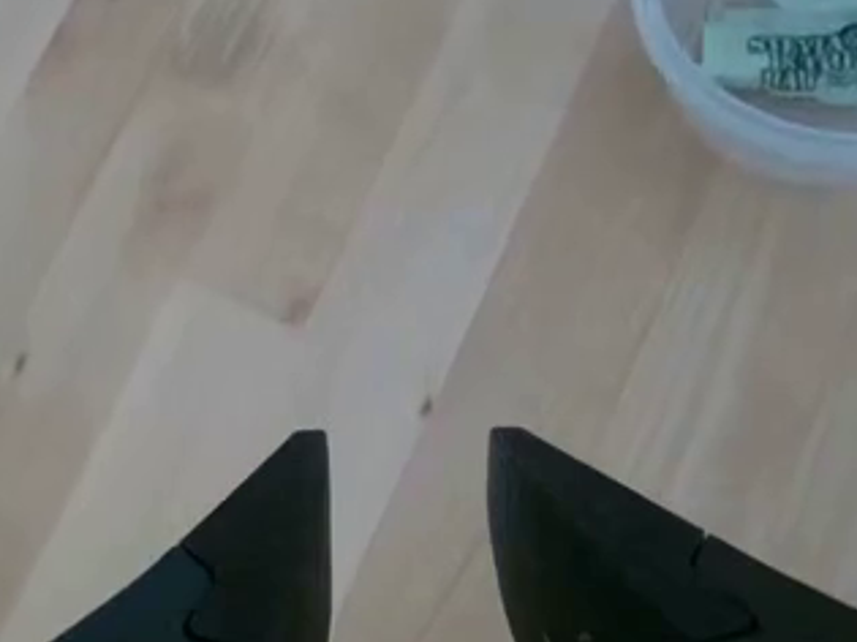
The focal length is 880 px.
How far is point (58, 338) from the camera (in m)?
0.29
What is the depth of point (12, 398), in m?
0.29
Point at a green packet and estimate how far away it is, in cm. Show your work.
Pixel: (831, 58)
Edges: (809, 12), (809, 99)
Apparent span = 99 − 12 = 87 px
Physical span ≈ 2.5 cm
Depth = focal length × physical span / apparent span = 880 × 2.5 / 87 = 25.3 cm
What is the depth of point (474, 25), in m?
0.29
